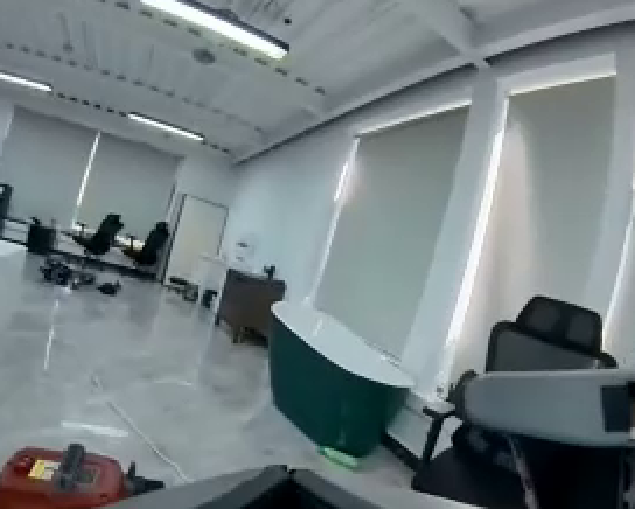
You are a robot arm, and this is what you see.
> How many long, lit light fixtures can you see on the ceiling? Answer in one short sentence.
There are three lit fixtures on the ceiling.
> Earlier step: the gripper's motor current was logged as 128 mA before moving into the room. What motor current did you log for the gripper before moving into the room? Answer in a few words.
128 mA
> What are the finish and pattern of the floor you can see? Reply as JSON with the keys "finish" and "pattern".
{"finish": "glossy", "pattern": "marbled"}
> Estimate the camera's range to the point at (507,342). (Unit: m)
roughly 1.38 m
> Find the depth of the point at (271,10). (Unit: m)
roughly 2.64 m
> How far off is the point at (402,456) from whoever took this picture? (Unit: m)
roughly 1.98 m
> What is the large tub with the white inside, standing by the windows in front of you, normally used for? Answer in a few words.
Taking a bath
> How far away does the spot at (59,482) sit from the point where this was shot? (Unit: m)
roughly 0.46 m
